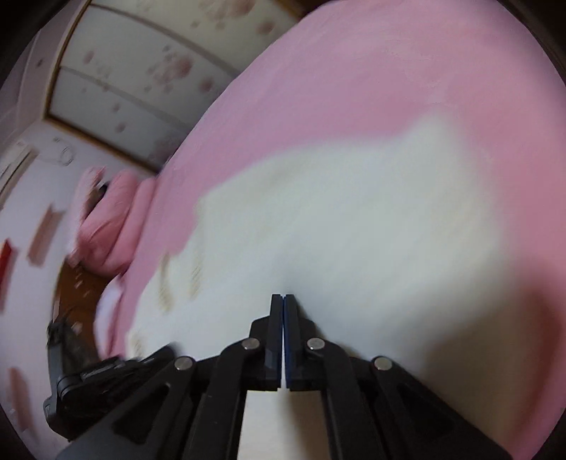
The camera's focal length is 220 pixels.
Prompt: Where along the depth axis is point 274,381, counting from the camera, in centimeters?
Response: Roughly 6.5 centimeters from the viewpoint.

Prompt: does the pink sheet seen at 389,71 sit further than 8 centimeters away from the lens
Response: yes

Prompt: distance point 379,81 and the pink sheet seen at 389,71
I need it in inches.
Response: Around 0.8 inches.

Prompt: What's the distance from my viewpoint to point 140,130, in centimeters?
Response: Roughly 151.8 centimeters from the viewpoint.

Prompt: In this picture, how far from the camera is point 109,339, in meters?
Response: About 0.677 meters from the camera.

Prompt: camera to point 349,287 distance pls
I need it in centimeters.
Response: The camera is 10.7 centimeters from point 349,287.

